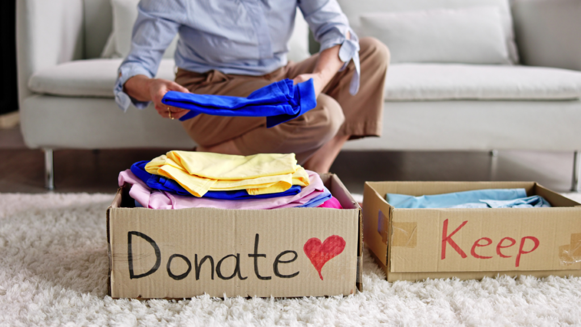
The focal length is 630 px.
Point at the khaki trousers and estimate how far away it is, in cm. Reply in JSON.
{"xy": [300, 126], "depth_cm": 134.8}
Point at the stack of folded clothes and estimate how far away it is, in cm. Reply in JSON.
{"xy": [224, 182], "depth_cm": 102.5}
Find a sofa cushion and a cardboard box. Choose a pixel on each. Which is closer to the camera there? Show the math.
Sofa cushion: pixel (441, 35), depth ≈ 207.9 cm
Cardboard box: pixel (234, 251), depth ≈ 97.4 cm
Compare the depths: 97.4 < 207.9
Closer: cardboard box
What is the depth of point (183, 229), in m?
0.963
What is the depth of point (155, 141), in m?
1.716
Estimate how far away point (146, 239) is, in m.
0.961
